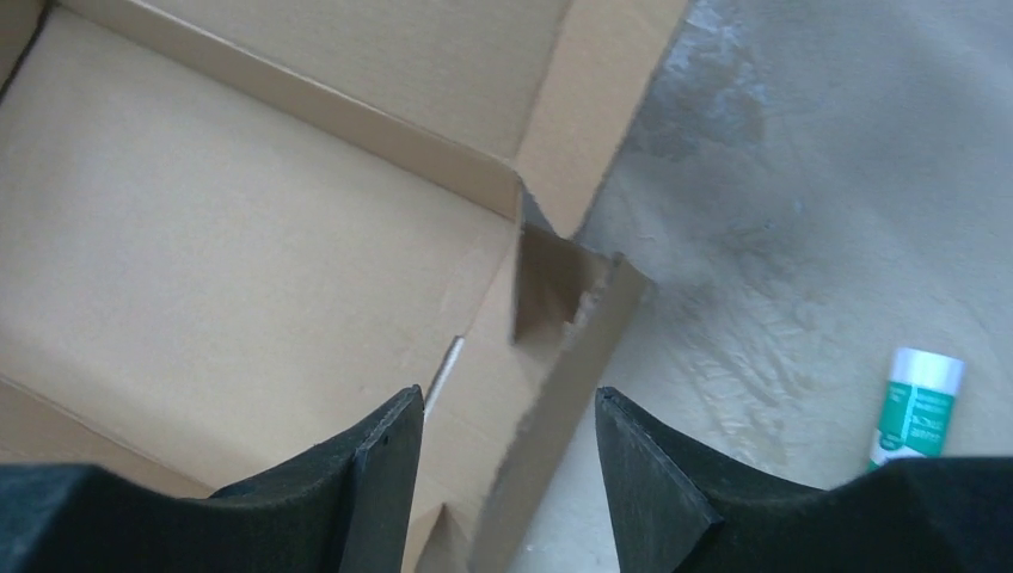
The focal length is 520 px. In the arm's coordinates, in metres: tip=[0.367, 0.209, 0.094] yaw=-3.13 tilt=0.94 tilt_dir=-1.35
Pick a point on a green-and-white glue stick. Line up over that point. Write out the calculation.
Green-and-white glue stick: at (926, 373)
Spot straight below the gripper: (554, 373)
Error right in the image ≈ 0.129 m
Error up in the image ≈ 0.003 m
Image right, in the arm's axes = (cos(yaw), sin(yaw)) = (cos(-3.13), sin(-3.13)) = (-1.000, -0.012)
Image up, in the arm's axes = (-sin(yaw), cos(yaw)) = (0.012, -1.000)
Move = error right × image right + error up × image up = 0.129 × (-1.000, -0.012) + 0.003 × (0.012, -1.000) = (-0.129, -0.005) m
Goal = tip + move = (0.367, 0.209) + (-0.129, -0.005) = (0.238, 0.204) m
Distance to move = √((-0.129)² + (-0.005)²) = 0.129 m
Lined up already (within 0.02 m)? 0.129 ≥ 0.02, so no
